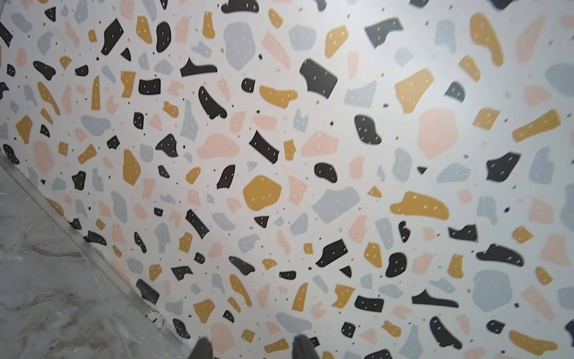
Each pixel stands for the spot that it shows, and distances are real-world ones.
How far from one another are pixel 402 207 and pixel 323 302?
0.198 m

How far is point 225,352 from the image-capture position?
1.787ft

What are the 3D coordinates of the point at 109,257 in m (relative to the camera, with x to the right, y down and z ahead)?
(-0.373, 0.153, 0.544)

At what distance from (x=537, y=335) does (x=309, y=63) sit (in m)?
0.490

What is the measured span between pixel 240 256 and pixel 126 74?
357 millimetres

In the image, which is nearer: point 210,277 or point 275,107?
point 275,107

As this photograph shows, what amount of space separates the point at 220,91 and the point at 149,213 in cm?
25.7

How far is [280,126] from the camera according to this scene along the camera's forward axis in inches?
17.43

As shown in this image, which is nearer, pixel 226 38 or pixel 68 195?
pixel 226 38

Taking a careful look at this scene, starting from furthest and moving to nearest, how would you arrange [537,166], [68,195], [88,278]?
1. [68,195]
2. [88,278]
3. [537,166]

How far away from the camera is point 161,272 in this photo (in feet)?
1.749

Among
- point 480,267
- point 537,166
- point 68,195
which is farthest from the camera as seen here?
point 68,195

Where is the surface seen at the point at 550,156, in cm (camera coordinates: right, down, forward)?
(32.9, -2.6, 40.3)

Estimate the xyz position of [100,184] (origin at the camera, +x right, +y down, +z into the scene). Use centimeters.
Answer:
(-36.9, 0.9, 51.4)

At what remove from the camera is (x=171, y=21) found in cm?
43.2

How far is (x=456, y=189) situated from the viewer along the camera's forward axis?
1.395 ft

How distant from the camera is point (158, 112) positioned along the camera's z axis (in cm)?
46.6

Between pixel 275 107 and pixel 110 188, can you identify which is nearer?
pixel 275 107

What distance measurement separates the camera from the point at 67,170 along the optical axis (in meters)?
0.519

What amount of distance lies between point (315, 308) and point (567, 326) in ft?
1.125

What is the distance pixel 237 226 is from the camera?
487 mm

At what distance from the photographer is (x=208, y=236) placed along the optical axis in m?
0.501

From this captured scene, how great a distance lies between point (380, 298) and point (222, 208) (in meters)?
0.296
